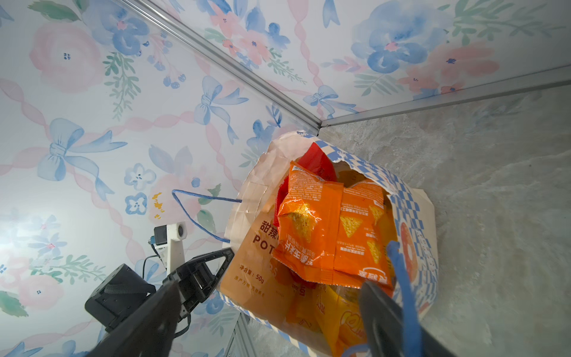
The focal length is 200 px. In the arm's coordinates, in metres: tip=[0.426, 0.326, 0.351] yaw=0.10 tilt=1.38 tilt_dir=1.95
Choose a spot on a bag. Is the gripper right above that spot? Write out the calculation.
Bag: at (256, 207)
Where the gripper would land: (511, 351)
Offset right in the picture ~ -0.173 m
Offset up in the picture ~ 0.186 m
Picture right, in the arm's axes = (cos(yaw), sin(yaw)) = (cos(0.10), sin(0.10)) = (0.995, 0.100)
Picture up, in the arm's axes = (-sin(yaw), cos(yaw)) = (-0.100, 0.995)
Move = offset right * picture right + offset up * picture up = -0.173 * (0.995, 0.100) + 0.186 * (-0.100, 0.995) = (-0.191, 0.168) m
New position = tip + move = (0.426, 0.326) + (-0.191, 0.168) = (0.235, 0.494) m
Length of the move = sqrt((-0.191)**2 + 0.168**2) = 0.254 m
Lined up (within 0.02 m)? 0.254 >= 0.02, so no
